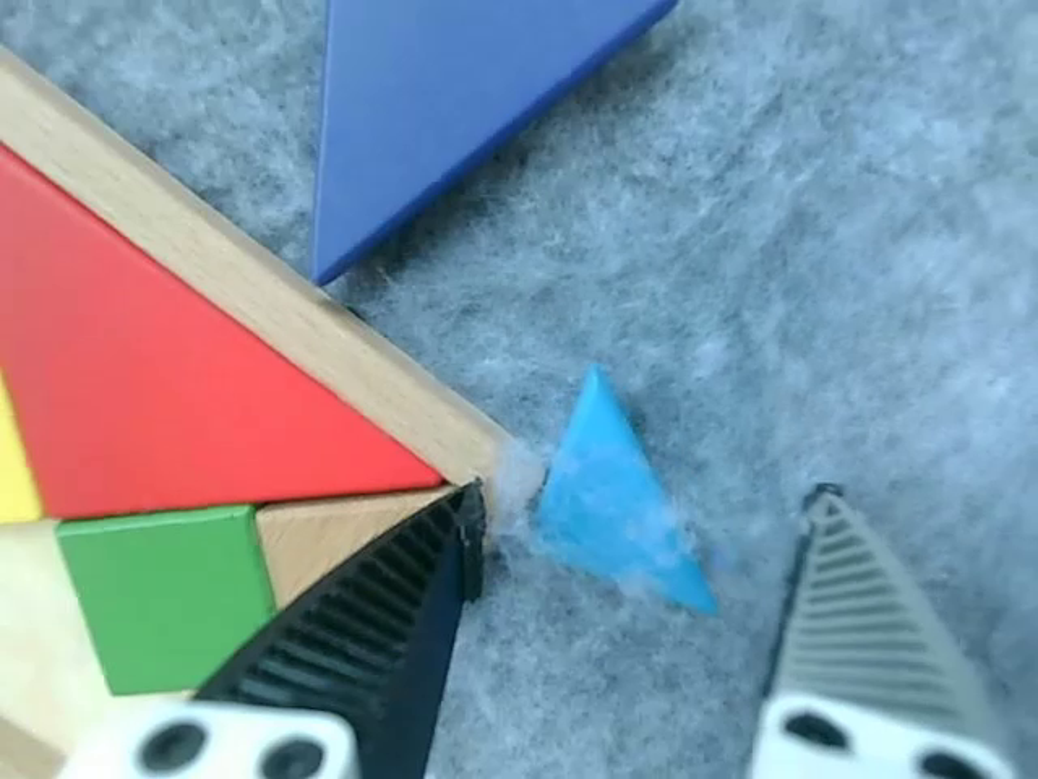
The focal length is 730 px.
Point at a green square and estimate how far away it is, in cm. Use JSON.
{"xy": [161, 593], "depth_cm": 12.7}
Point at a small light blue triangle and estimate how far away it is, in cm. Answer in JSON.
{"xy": [612, 486], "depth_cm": 11.8}
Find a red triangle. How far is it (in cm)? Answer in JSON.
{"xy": [179, 372], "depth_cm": 11.6}
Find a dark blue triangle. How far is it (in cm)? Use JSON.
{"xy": [454, 98], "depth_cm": 10.2}
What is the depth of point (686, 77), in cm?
10.9
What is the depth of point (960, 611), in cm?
12.9
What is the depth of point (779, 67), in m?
0.107
